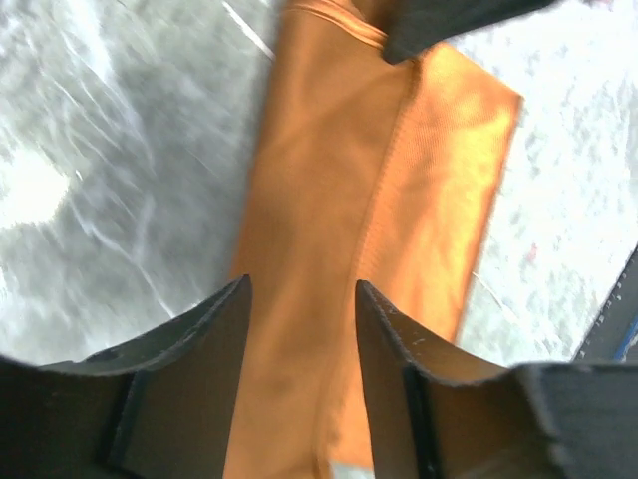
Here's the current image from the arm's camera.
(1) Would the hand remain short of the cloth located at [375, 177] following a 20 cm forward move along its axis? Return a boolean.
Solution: False
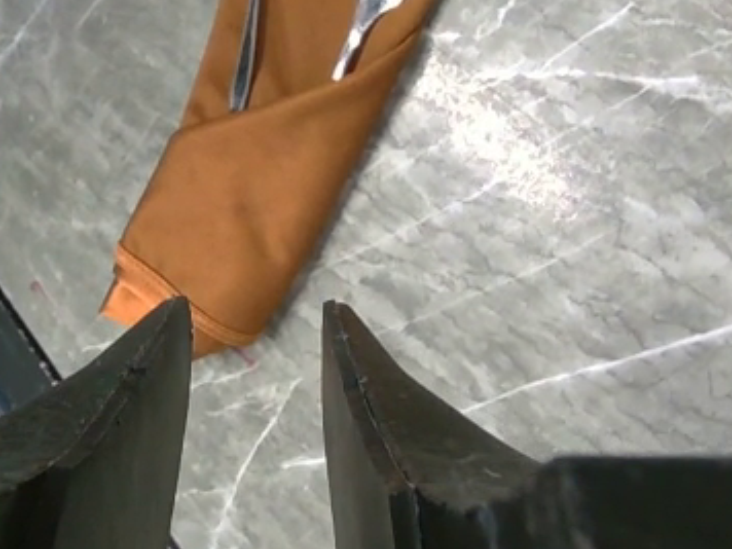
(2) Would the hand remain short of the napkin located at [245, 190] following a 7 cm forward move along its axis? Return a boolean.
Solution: True
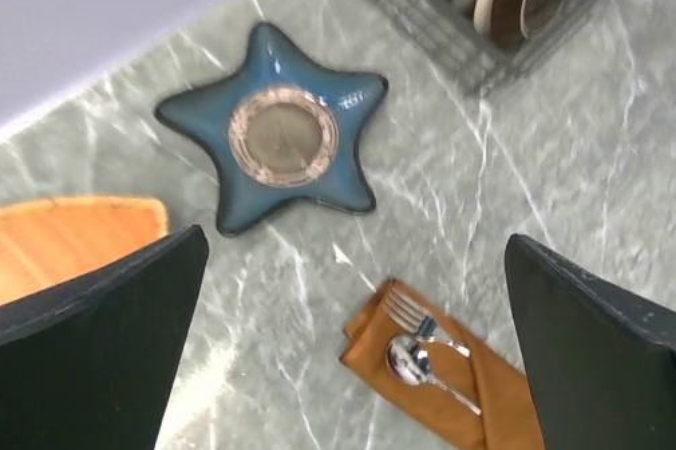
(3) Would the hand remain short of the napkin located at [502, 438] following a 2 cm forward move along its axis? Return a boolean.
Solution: True
